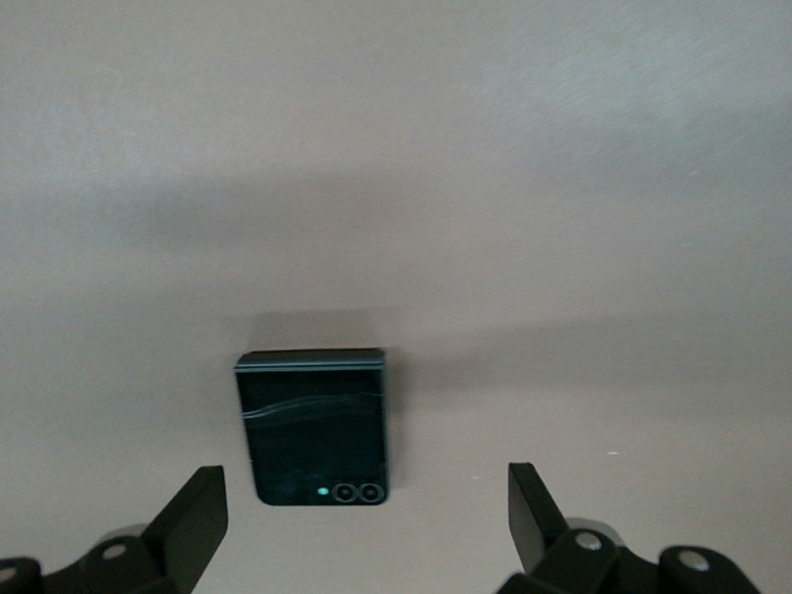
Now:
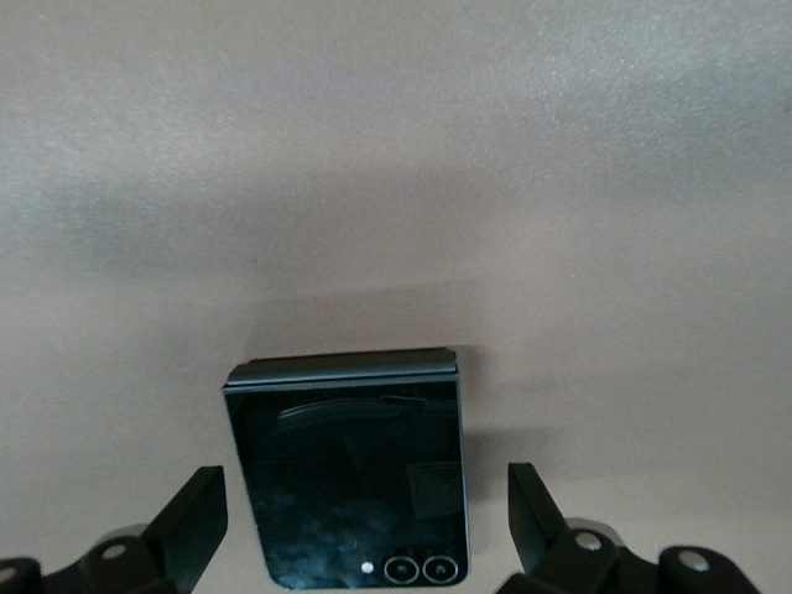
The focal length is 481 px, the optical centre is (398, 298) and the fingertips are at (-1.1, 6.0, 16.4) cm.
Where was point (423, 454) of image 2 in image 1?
[361, 415]
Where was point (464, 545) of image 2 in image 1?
[386, 476]
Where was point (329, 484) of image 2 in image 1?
[300, 434]
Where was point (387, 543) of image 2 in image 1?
[337, 474]
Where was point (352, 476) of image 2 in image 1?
[315, 429]
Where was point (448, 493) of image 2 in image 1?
[377, 441]
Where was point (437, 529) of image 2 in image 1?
[369, 465]
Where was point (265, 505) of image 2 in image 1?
[258, 446]
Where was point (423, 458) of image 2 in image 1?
[362, 417]
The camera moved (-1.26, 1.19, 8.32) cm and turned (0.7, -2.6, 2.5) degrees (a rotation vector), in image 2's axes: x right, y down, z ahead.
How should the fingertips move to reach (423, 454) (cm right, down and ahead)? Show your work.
In image 1: (361, 415)
Lens distortion: small
Corrected for the turn = (361, 415) rotated by (-0.7, 2.6, -2.5) degrees = (388, 422)
Shift in x = 388 − 423 = -35 px
Pixels from centre = 388 − 398 = -10 px
Depth = (focal length × move right − pixels from centre × move ahead) / shift = (481 × (-1.26) − (-10) × 8.32) / (-35) = (-606.06 − (-83.2)) / (-35) = -522.86 / (-35) = 14.9 cm
Right of the camera = (x − centre x) × depth / focal length = (423 − 398) × 14.9 / 481 = 0.8 cm
Down from the camera = (y − centre y) × depth / focal length = (454 − 298) × 14.9 / 481 = 4.8 cm
Offset = (right, down, depth) − fingertips = (0.8, 4.8, 14.9) − (-1.1, 6.0, 16.4) = (1.9, -1.2, -1.5) cm
Would closing now pinch that exact spot? maybe
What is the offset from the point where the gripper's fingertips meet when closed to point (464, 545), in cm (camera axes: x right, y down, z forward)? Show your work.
In image 1: (386, 476)
Lens distortion: small
Corrected for the turn = (386, 476) rotated by (-0.7, 2.6, -2.5) degrees = (416, 483)
Shift in y = 483 − 545 = -62 px
Pixels from centre = 483 − 298 = 185 px
Depth = (focal length × move down − pixels from centre × move ahead) / shift = (481 × 1.19 − 185 × 8.32) / (-62) = (572.39 − 1539.2) / (-62) = -966.81 / (-62) = 15.6 cm
Right of the camera = (x − centre x) × depth / focal length = (464 − 398) × 15.6 / 481 = 2.1 cm
Down from the camera = (y − centre y) × depth / focal length = (545 − 298) × 15.6 / 481 = 8.0 cm
Offset = (right, down, depth) − fingertips = (2.1, 8.0, 15.6) − (-1.1, 6.0, 16.4) = (3.2, 2.0, -0.8) cm
Would closing now pinch that exact spot? no
